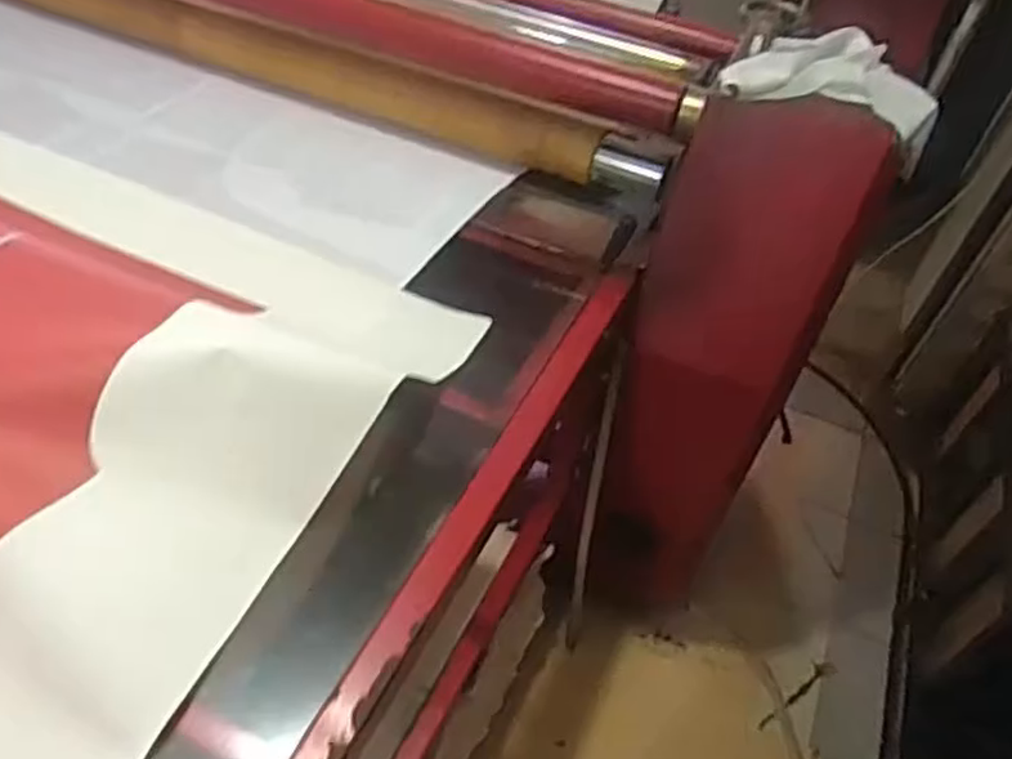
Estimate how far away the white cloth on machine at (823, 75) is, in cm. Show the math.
Edges: (726, 66), (921, 158)
Real size ≈ 29.3 cm
Size in pixels = √((921 - 726)² + (158 - 66)²) = 216 px
Focal length ≈ 810 px
Distance from the camera = focal length · real size / size in pixels = 810 · 29.3 / 216 = 109.9 cm
